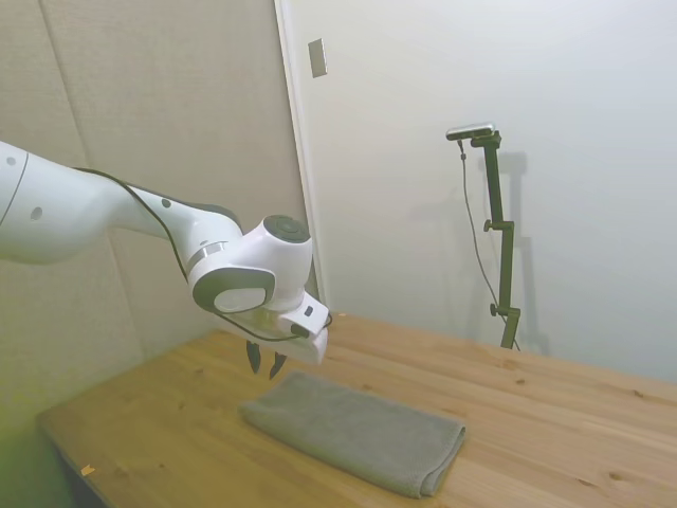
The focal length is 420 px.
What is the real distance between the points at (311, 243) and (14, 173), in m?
0.343
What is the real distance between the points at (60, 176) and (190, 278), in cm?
20.1
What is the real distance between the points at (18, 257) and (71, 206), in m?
0.069
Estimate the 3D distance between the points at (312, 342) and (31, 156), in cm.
43.8
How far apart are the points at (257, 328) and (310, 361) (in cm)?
10.6
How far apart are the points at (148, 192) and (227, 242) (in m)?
0.127
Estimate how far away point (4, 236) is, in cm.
37.9
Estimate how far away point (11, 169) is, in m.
0.377
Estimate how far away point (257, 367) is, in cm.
77.5
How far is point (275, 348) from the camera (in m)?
0.718
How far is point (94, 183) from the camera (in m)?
0.457
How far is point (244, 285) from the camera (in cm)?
54.9
